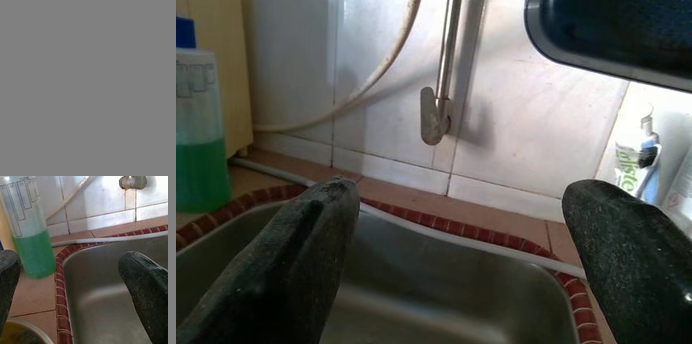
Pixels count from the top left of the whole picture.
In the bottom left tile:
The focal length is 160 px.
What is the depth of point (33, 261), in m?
0.26
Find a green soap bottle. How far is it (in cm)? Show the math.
Position in the image: (29, 228)
Endpoints: (8, 219), (42, 210)
Apparent size = √((42 − 8)² + (219 − 210)²) = 35 px
Real size ≈ 5.3 cm
Distance from the camera = focal length × real size ÷ apparent size = 160 × 5.3 ÷ 35 = 24.2 cm
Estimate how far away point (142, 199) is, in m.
0.42
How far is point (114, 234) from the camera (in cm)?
39.7
